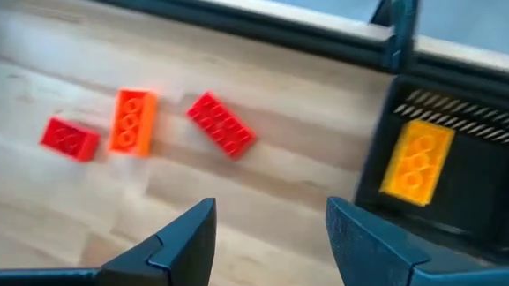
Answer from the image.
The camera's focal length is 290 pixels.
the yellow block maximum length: 6.9 centimetres
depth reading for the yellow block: 24.0 centimetres
